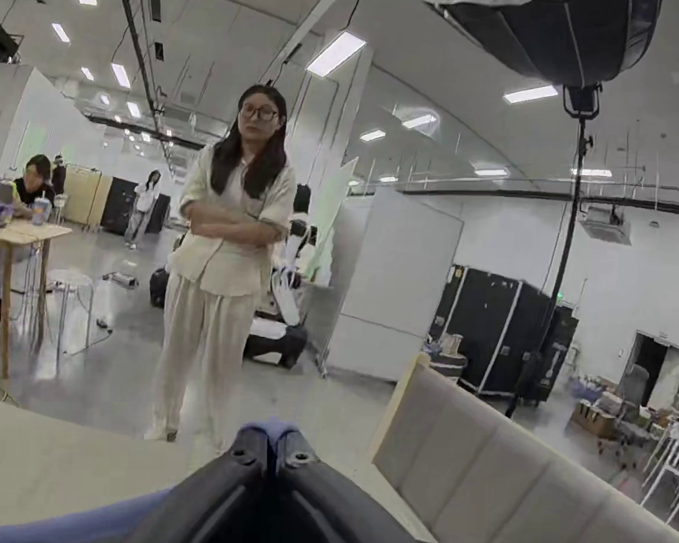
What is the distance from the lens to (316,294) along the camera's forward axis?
11.489 ft

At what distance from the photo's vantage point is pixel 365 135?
6.40m

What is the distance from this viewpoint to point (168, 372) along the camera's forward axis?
1.17 m

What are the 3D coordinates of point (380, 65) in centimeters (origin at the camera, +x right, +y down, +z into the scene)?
(94.1, -395.6, 570.9)

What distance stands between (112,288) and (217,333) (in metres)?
2.71

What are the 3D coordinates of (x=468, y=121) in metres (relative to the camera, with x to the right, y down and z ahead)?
(2.959, -3.284, 6.698)

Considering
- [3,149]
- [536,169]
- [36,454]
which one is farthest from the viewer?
[536,169]

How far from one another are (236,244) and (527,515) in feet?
3.77

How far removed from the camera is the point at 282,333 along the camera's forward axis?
8.692ft

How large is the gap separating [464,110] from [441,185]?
1816 millimetres

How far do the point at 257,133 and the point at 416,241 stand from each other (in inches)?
85.17

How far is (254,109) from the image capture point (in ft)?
3.53

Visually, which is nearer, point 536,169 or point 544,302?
point 544,302

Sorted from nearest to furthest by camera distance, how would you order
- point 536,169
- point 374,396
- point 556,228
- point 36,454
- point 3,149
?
point 36,454, point 374,396, point 3,149, point 556,228, point 536,169

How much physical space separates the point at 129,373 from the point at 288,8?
551.5 centimetres

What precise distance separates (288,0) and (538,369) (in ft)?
21.00

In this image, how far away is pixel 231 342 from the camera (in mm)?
1166

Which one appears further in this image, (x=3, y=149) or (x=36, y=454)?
(x=3, y=149)

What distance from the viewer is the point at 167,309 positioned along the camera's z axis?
46.35 inches

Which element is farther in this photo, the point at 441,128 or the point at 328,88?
the point at 441,128

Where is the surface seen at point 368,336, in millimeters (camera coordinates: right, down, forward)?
(278, 595, 3063)

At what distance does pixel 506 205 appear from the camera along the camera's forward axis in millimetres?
6799

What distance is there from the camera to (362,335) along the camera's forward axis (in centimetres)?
304.6
